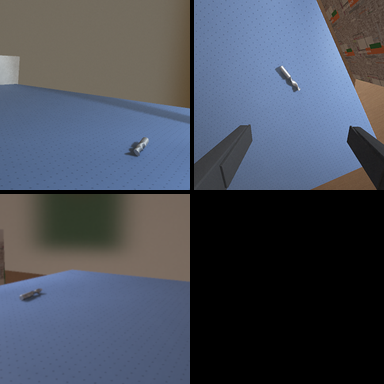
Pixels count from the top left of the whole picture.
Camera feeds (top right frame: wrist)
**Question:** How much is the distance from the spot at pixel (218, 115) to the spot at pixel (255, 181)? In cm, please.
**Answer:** Estimated: 30.9cm.

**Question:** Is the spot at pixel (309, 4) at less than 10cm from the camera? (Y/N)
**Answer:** N.

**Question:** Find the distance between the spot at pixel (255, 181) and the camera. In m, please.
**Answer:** About 0.454m from the camera.

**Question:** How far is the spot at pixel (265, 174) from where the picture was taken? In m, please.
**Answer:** 0.442m, roughly.

